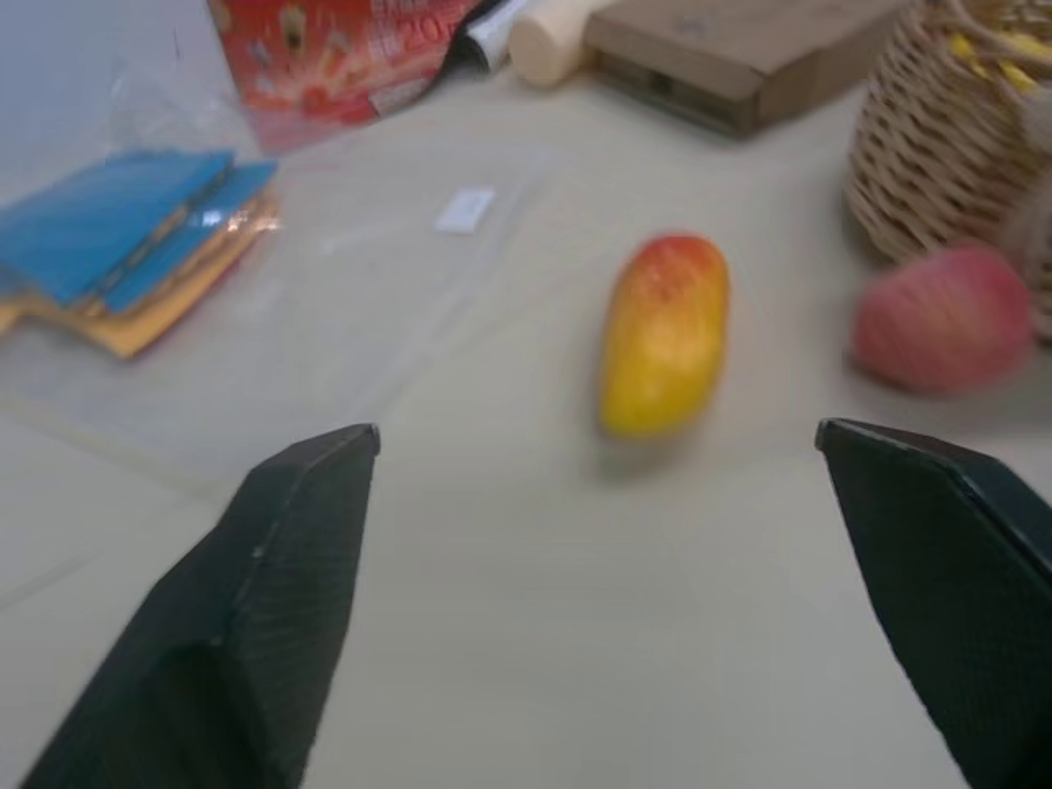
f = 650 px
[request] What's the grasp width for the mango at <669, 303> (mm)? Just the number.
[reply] 49
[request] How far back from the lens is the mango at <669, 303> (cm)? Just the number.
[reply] 27.3
